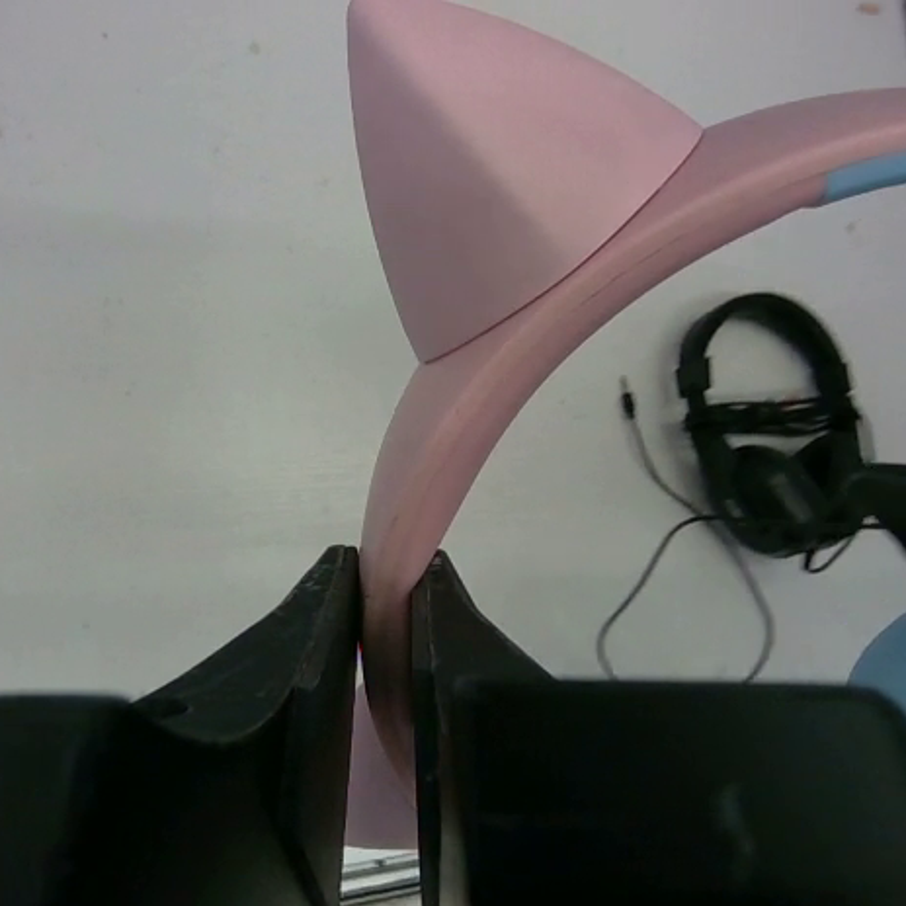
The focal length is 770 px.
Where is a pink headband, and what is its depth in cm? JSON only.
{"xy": [541, 190], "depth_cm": 10.1}
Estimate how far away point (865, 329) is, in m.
0.67
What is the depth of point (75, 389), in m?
0.46
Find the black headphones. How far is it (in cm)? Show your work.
Location: (782, 502)
Edge pixels: (740, 296), (804, 554)
Apparent size = √((804 - 740)² + (554 - 296)²) = 266 px
True size ≈ 20.1 cm
Depth = focal length × true size / apparent size = 770 × 20.1 / 266 = 58.2 cm
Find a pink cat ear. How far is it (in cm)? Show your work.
Location: (512, 151)
Edge pixels: (366, 185), (689, 121)
Apparent size = √((689 - 366)² + (185 - 121)²) = 329 px
True size ≈ 4.7 cm
Depth = focal length × true size / apparent size = 770 × 4.7 / 329 = 11.0 cm
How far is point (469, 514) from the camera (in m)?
0.53
